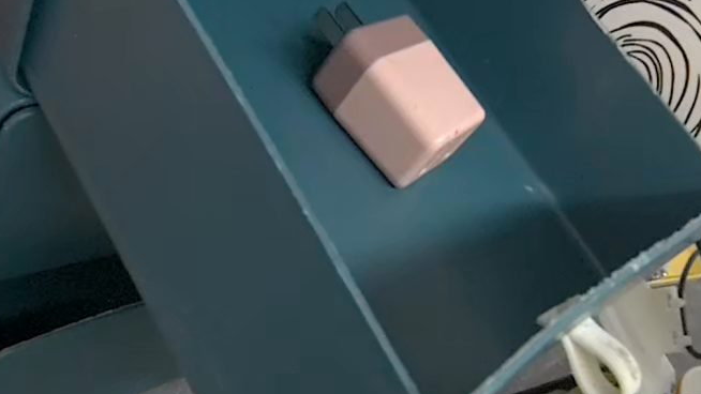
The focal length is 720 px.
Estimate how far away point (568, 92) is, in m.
0.276
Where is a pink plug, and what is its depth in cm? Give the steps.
Pixel: (400, 96)
Edge pixels: (326, 12), (448, 158)
Size in pixels = √((448 − 326)² + (158 − 12)²) = 190 px
True size ≈ 6.6 cm
Depth = focal length × true size ÷ size in pixels = 720 × 6.6 ÷ 190 = 25.0 cm
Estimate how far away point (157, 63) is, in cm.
13.8
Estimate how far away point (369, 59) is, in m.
0.233
